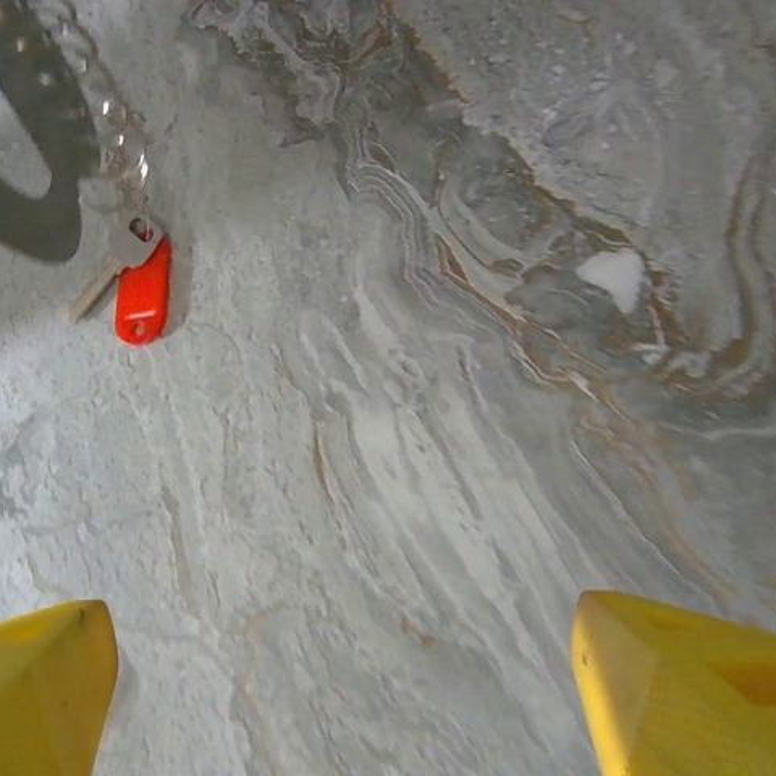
In the photo, do the fingertips sit to the right or to the left of the silver key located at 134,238?
Options: right | left

right

The spot occupied by the silver key located at 134,238 is where the red key tag located at 143,299 needs to end up; what move in the camera's left/right, up/down and forward/back directions gets it there?
Options: 0.6 centimetres left, 2.6 centimetres up and 1.0 centimetres forward | 0.6 centimetres left, 2.6 centimetres down and 1.0 centimetres forward

0.6 centimetres left, 2.6 centimetres up and 1.0 centimetres forward

